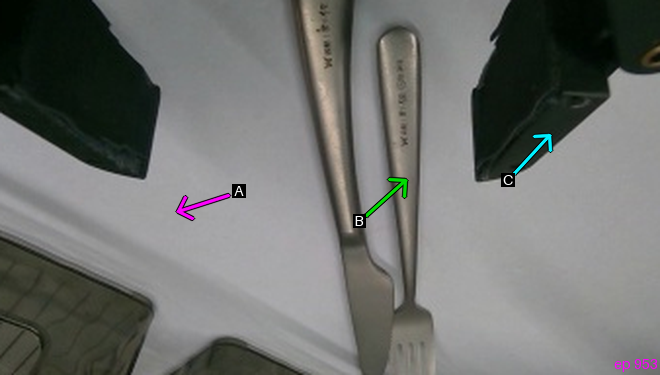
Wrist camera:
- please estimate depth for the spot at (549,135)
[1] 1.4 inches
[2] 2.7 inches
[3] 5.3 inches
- 2
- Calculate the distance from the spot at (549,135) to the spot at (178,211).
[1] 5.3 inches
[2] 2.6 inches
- 1
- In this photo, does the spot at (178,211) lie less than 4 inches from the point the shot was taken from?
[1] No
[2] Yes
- 1
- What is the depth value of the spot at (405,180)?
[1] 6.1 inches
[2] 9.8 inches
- 1
